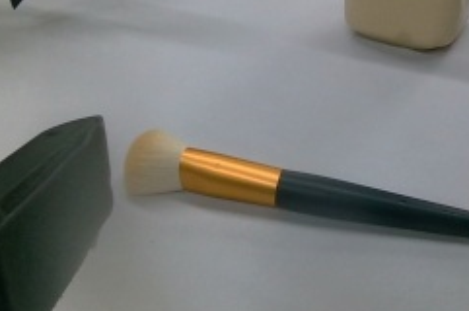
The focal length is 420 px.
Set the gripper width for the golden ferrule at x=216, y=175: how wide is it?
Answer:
0.018m
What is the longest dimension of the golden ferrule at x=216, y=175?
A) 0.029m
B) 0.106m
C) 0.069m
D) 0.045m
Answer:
D)
